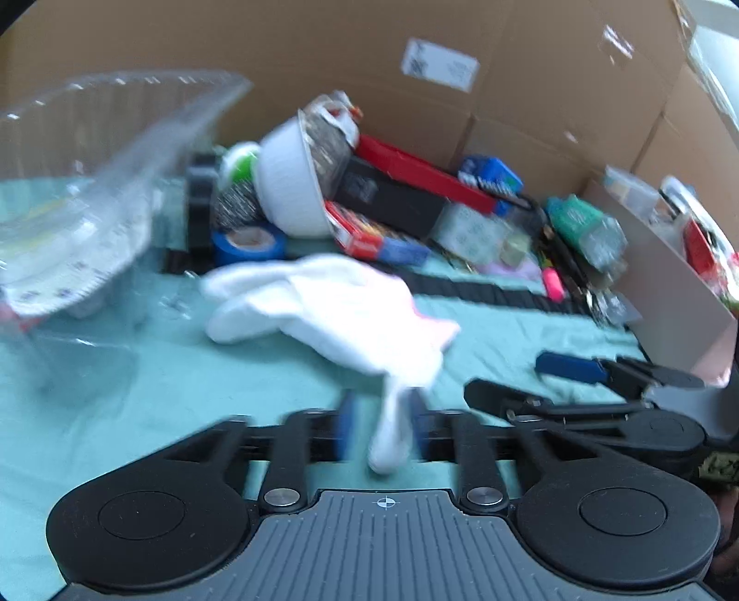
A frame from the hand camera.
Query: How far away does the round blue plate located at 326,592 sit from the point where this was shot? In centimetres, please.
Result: This photo doesn't show any round blue plate.
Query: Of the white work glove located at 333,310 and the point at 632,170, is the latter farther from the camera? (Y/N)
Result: Y
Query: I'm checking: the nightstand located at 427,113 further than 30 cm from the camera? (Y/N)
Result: This image doesn't seem to have a nightstand in it.
